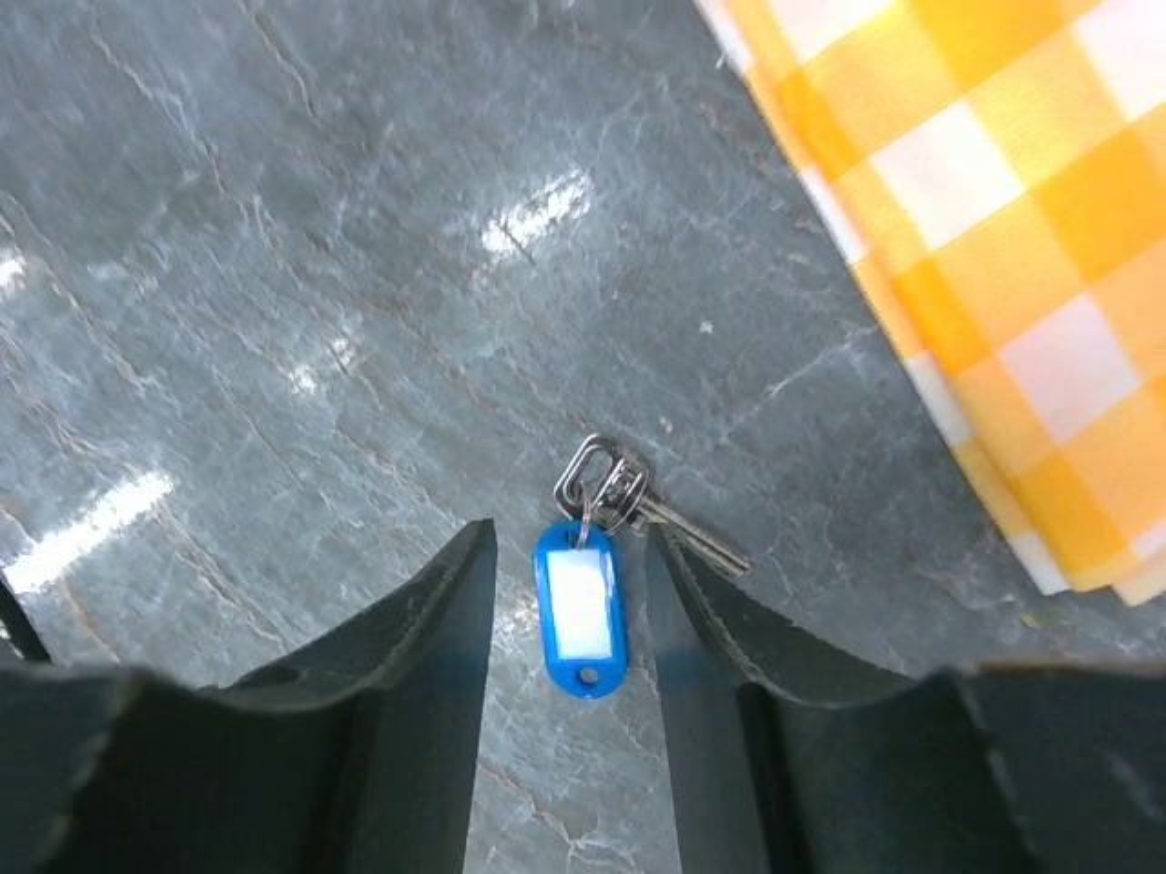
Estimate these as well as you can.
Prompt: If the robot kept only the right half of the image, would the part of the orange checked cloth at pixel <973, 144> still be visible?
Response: Yes.

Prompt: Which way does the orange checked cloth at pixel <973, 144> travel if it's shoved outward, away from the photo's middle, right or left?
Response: Right.

